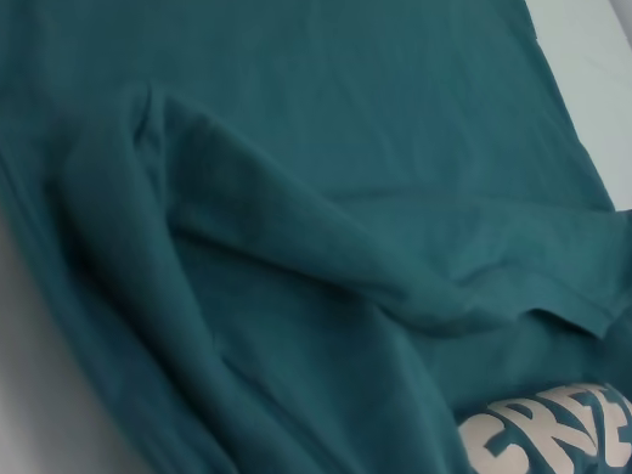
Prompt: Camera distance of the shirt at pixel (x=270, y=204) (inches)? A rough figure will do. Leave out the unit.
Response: 11

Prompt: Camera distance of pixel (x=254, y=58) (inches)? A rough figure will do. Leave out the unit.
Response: 14

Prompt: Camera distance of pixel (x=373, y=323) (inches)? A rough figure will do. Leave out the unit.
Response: 12

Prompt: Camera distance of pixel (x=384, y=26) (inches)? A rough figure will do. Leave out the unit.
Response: 19

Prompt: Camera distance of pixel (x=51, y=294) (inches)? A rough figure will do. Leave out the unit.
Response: 9

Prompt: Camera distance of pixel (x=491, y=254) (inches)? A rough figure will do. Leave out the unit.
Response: 17

